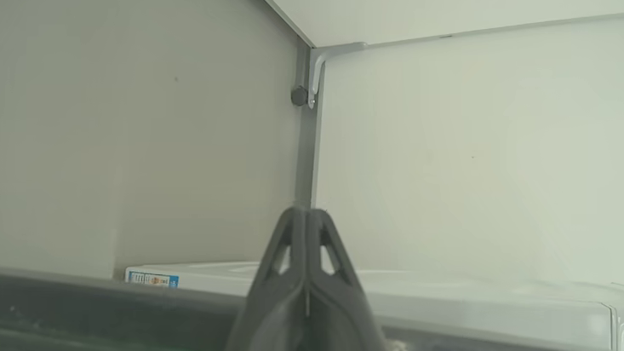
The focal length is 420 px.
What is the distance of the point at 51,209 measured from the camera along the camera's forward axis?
0.53 metres

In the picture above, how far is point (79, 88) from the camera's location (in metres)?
0.58

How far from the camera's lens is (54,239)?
0.53 m

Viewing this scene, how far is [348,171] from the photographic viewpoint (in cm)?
106.6

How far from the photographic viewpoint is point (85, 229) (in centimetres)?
57.8

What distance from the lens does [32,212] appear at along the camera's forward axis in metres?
0.51

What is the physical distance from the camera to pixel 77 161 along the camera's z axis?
0.57 m

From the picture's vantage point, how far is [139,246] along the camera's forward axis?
0.67 metres

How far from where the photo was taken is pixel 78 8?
578 mm
